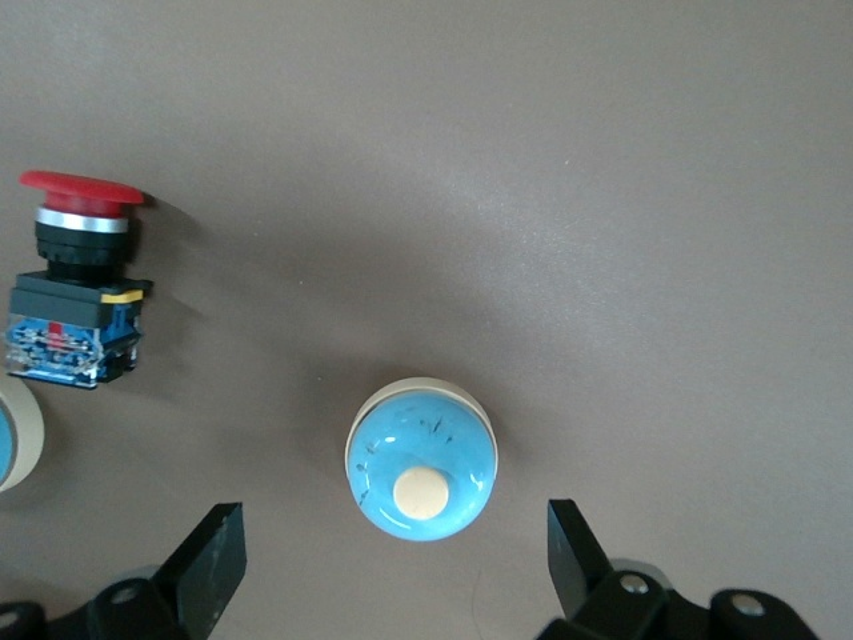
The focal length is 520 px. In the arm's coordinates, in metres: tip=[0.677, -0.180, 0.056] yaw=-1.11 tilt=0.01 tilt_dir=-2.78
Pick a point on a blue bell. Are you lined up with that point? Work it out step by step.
Blue bell: pixel (423, 460)
Going straight down, the gripper lands at: (398, 482)
Offset right in the picture ≈ 0.009 m
Offset up in the picture ≈ 0.007 m
Picture right, in the arm's axes = (cos(yaw), sin(yaw)) = (cos(-1.11), sin(-1.11)) = (0.445, -0.896)
Picture up, in the arm's axes = (-sin(yaw), cos(yaw)) = (0.896, 0.445)
Move = offset right × picture right + offset up × picture up = 0.009 × (0.445, -0.896) + 0.007 × (0.896, 0.445) = (0.010, -0.005) m
Goal = tip + move = (0.677, -0.180) + (0.010, -0.005) = (0.687, -0.185) m
Distance to move = √(0.010² + (-0.005)²) = 0.011 m
Lined up (within 0.02 m)? 0.011 < 0.02, so yes
